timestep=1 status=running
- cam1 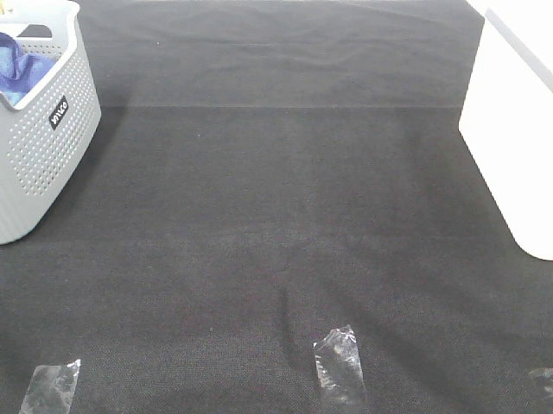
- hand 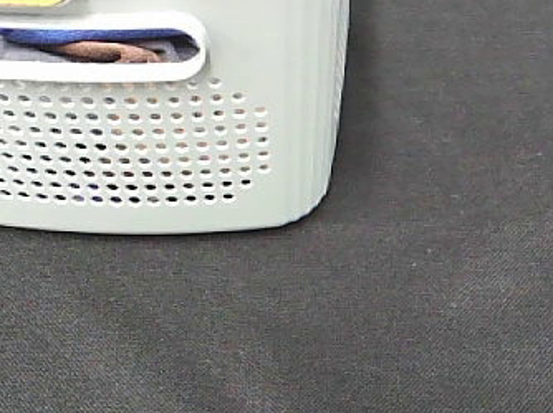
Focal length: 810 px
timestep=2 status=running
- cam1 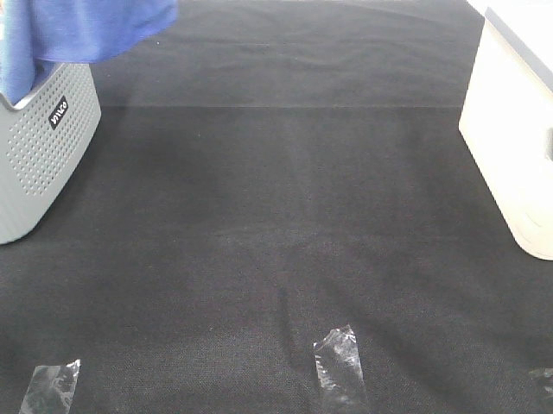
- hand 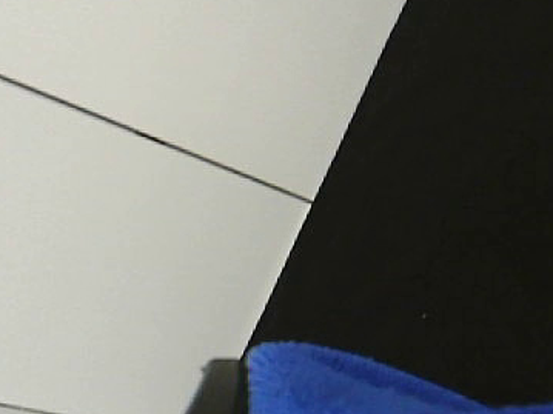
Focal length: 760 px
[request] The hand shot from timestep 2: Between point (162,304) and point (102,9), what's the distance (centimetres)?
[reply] Approximately 36.0 cm
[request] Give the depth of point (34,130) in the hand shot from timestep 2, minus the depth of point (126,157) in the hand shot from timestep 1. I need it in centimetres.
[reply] 39.3 cm
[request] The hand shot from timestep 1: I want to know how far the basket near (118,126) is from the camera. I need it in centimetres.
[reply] Approximately 40.4 cm
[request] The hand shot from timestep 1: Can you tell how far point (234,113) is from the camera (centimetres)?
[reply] Approximately 40.0 cm
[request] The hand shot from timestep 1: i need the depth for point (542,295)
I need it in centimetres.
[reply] Approximately 43.7 cm
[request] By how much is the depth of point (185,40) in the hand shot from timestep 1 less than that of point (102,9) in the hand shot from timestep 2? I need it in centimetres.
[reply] 38.8 cm
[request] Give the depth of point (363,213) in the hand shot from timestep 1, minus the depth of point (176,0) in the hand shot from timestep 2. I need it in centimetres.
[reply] -36.5 cm
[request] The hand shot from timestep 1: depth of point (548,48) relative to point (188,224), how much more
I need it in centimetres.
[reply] Approximately 12.4 cm
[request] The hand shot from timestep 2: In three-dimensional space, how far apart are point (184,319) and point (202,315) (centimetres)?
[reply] Approximately 2.5 cm
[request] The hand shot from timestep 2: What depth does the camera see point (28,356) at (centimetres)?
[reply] Approximately 89.2 cm
